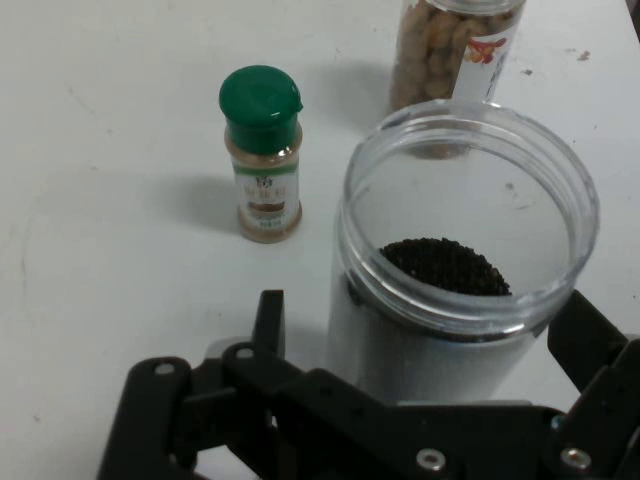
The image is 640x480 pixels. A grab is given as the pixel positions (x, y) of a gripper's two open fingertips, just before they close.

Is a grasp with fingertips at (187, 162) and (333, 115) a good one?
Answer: Yes

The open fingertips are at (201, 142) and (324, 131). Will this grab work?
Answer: Yes

